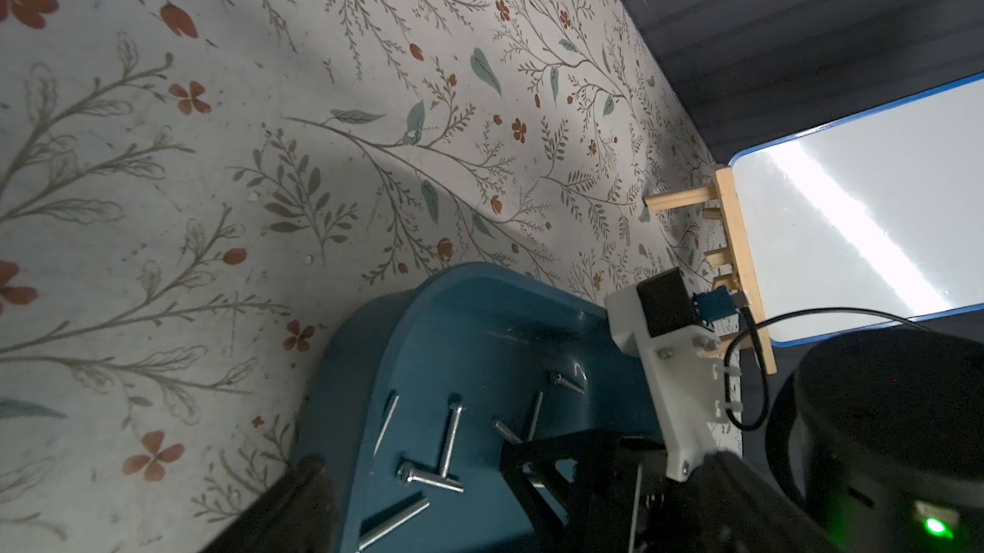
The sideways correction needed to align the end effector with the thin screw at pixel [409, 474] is 5cm to the left.
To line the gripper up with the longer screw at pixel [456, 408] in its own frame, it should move 3cm to the left and 9cm down.
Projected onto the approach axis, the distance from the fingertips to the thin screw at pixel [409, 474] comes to 6cm.
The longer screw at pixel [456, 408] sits 22cm from the camera.
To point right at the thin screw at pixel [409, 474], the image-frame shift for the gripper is down.
